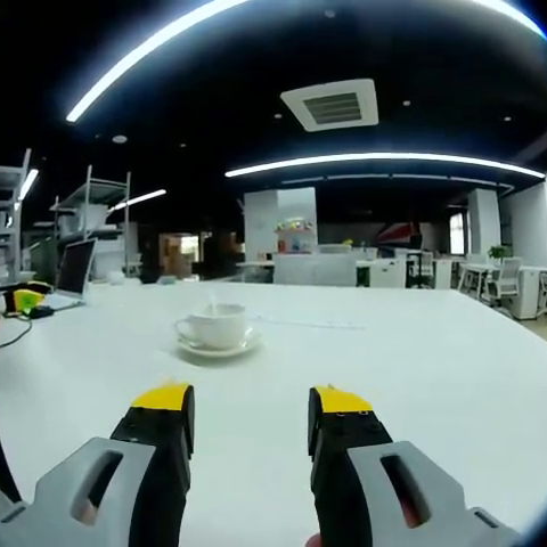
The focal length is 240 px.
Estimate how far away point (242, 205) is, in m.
5.671
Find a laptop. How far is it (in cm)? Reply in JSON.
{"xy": [76, 262], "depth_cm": 80.8}
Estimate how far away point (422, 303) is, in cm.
63.7
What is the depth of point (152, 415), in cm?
7.6
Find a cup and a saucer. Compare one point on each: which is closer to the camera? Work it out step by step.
Cup: at (218, 327), depth ≈ 36.0 cm
Saucer: at (251, 341), depth ≈ 41.7 cm
Comparison: 36.0 < 41.7
Closer to the camera: cup
